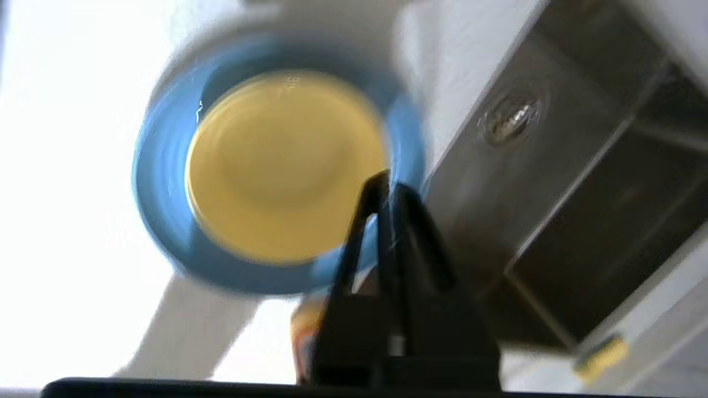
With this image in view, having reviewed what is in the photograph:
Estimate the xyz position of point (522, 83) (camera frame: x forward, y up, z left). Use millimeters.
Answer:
(553, 185, -257)

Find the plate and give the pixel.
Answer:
[160, 182]

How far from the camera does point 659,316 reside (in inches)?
24.56

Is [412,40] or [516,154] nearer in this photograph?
[412,40]

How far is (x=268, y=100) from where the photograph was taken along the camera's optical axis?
22.3 cm

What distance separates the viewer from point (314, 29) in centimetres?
21.8

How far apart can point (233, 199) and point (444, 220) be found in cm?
49.3

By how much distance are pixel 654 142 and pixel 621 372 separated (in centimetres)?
42.1

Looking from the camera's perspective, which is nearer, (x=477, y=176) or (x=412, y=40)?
(x=412, y=40)

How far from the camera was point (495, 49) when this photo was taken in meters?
0.264

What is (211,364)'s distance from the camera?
34.5 cm

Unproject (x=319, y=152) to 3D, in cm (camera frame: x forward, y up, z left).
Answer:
(24.6, 3.5, 2.4)

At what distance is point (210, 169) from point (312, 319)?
190 mm

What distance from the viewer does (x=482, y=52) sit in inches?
10.30

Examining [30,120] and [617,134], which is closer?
[30,120]

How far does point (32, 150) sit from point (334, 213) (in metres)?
0.180

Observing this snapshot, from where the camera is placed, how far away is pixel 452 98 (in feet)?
0.901

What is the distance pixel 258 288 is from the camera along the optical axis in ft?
0.932
